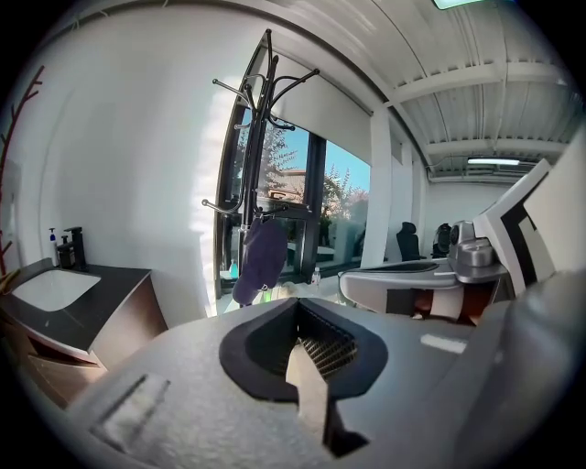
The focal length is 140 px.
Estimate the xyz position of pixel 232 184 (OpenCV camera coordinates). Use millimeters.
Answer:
(-403, -314, 823)

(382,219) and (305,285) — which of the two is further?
(382,219)

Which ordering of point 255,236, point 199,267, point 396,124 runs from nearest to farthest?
point 255,236
point 199,267
point 396,124

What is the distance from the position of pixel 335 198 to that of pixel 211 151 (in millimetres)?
1160

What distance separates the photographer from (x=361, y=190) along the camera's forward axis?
155.1 cm

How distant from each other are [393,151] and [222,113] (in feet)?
7.70

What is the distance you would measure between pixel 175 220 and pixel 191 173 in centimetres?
21.0

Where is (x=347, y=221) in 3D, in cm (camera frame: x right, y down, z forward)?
(60.6, -13.6, 151.8)

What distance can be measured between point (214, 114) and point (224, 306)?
1.06m

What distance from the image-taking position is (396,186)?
1.87m

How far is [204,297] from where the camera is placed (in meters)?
0.57

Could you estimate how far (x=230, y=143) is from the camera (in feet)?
2.44

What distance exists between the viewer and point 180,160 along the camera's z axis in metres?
0.45

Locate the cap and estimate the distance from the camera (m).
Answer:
(261, 261), 0.341 m

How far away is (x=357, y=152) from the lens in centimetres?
128.7

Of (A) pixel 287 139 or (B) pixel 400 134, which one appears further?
(B) pixel 400 134

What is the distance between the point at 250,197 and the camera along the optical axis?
0.39 metres

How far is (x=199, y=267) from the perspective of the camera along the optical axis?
1.791ft
